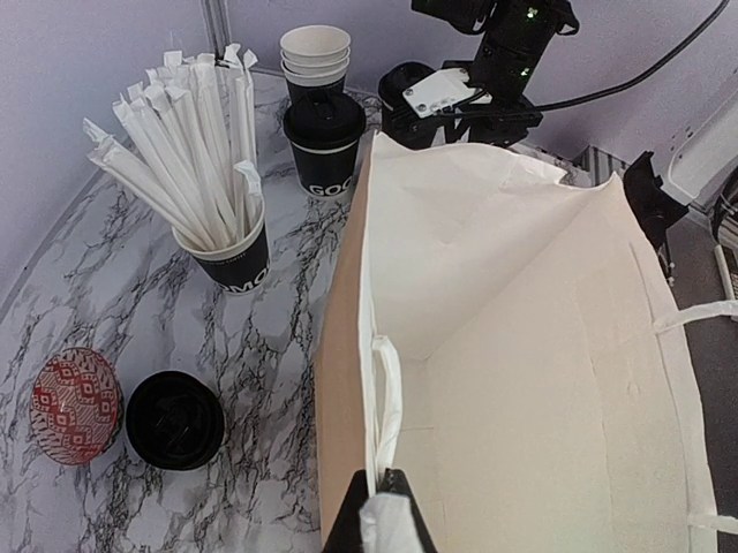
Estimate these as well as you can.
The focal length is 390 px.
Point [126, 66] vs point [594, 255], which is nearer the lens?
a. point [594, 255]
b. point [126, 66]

a

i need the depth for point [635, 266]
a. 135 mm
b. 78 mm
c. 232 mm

a

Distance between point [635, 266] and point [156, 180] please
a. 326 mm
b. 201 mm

a

